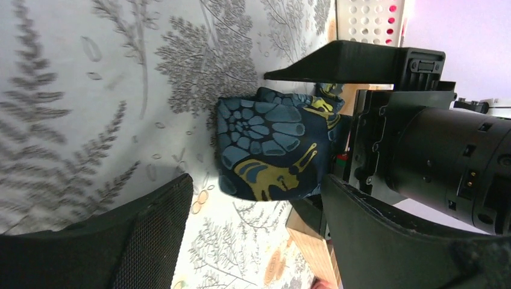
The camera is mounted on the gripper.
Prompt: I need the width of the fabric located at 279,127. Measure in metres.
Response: 0.074 m.

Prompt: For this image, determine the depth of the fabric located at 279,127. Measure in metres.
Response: 0.147 m.

